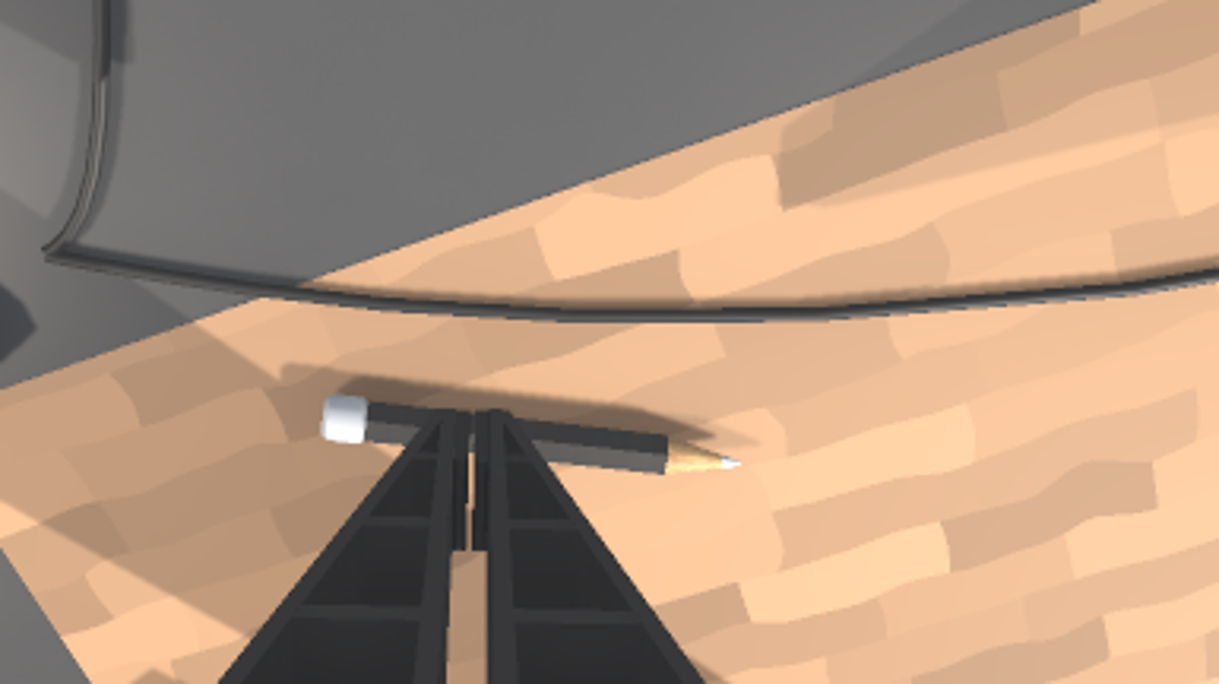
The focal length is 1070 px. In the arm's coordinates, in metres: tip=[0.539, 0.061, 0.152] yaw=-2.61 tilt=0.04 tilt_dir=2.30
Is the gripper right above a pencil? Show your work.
Pencil: at (549, 438)
Where the gripper would land: (472, 295)
Gap right in the image: about 0.017 m
Gap up in the image: about -0.030 m
Image right, in the arm's axes = (cos(yaw), sin(yaw)) = (cos(-2.61), sin(-2.61)) = (-0.862, -0.507)
Image up, in the arm's axes = (-sin(yaw), cos(yaw)) = (0.507, -0.862)
Move = gap right * image right + gap up * image up = 0.017 * (-0.862, -0.507) + (-0.030) * (0.507, -0.862) = (-0.030, 0.017) m
New position = tip + move = (0.539, 0.061) + (-0.030, 0.017) = (0.509, 0.078) m
Length of the move = sqrt((-0.030)^2 + 0.017^2) = 0.034 m
Lined up (within 0.02 m)? 0.034 >= 0.02, so no
